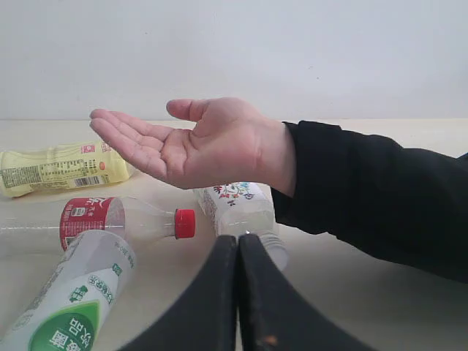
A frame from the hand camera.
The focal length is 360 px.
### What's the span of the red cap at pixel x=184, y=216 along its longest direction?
2.8 cm

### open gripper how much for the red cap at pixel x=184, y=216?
1.9 cm

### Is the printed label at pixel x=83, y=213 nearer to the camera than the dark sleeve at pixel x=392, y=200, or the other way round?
The dark sleeve

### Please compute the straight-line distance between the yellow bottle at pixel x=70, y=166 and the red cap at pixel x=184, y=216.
20.3 cm

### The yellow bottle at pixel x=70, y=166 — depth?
47.2 cm

